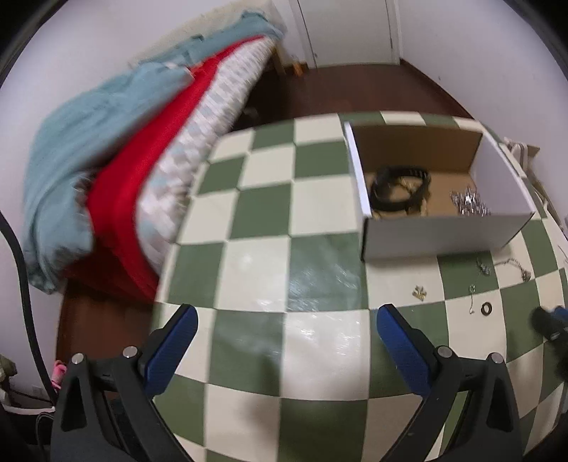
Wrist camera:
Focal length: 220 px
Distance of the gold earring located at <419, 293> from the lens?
Maybe 170mm.
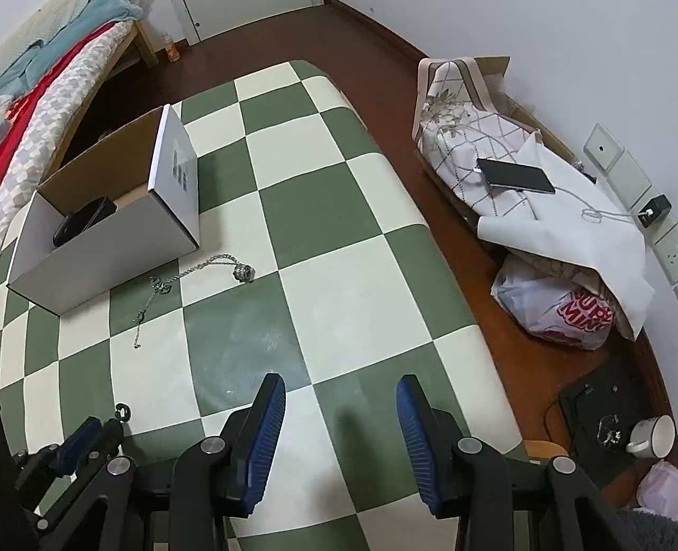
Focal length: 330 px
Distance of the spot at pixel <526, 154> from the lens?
Maybe 577mm.
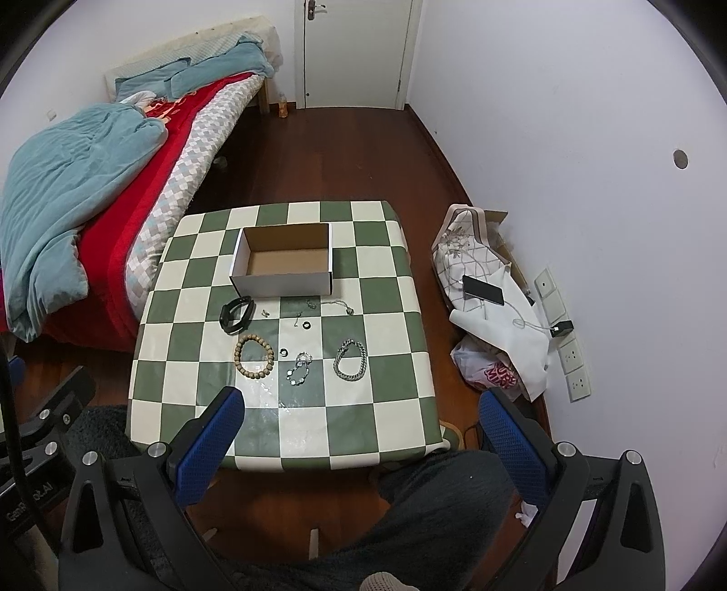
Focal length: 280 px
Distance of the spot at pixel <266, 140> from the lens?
Maybe 1630mm.
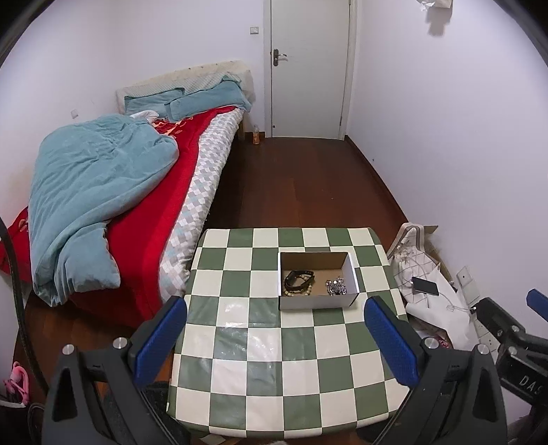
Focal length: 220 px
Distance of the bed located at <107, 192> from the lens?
Maybe 594mm.
